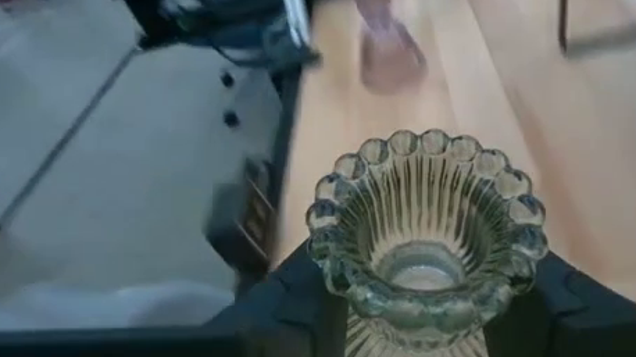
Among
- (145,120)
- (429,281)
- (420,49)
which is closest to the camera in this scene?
(429,281)

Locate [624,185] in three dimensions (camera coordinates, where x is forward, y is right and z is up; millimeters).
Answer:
(271, 198, -5)

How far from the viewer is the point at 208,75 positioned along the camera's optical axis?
2.43 meters

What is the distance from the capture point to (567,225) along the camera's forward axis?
0.873ft

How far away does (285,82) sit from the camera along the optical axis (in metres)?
0.51

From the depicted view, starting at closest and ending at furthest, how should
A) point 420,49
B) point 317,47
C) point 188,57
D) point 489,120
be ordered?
point 489,120 → point 420,49 → point 317,47 → point 188,57

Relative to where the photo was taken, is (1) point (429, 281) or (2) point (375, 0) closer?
(1) point (429, 281)

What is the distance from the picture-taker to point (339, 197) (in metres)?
0.08

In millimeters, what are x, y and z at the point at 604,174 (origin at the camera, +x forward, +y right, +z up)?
(281, 192, 2)

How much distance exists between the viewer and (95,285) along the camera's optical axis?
1.60 metres

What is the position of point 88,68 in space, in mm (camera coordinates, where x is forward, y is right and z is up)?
(3037, -1480, 716)

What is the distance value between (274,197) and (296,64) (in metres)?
0.20

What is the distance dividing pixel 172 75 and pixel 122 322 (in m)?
2.21

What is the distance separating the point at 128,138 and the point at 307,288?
2.35 metres

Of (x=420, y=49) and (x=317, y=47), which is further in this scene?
(x=317, y=47)

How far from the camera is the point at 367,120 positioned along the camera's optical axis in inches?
16.11

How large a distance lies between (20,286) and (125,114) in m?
1.00

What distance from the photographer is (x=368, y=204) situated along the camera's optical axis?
0.08m

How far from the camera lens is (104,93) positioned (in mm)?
2700

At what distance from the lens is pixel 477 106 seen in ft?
1.21

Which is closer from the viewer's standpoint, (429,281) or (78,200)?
(429,281)

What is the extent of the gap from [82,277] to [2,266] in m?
0.45

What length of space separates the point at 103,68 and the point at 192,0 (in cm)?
256.4
